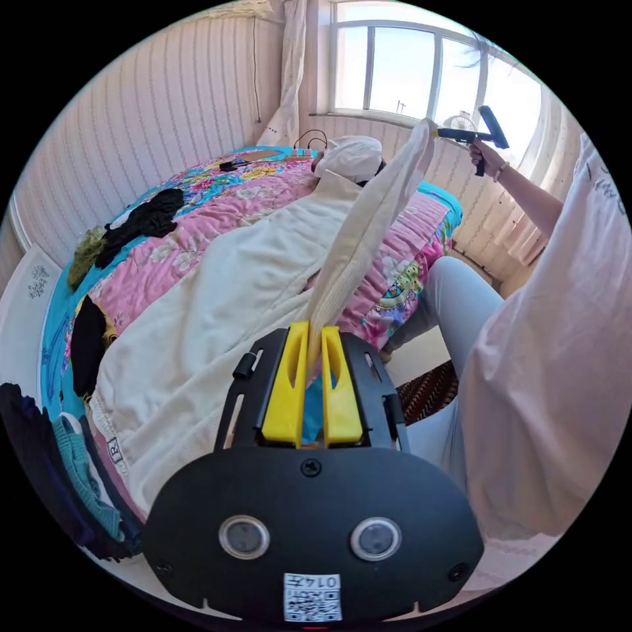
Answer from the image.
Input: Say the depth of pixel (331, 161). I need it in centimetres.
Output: 60.7 centimetres
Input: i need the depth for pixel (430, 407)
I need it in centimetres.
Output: 41.6 centimetres
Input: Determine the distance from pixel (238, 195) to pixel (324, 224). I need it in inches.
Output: 18.5 inches
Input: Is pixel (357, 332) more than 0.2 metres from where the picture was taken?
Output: Yes
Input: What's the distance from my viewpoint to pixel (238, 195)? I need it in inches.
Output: 26.1 inches
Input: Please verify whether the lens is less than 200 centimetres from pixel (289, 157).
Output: Yes
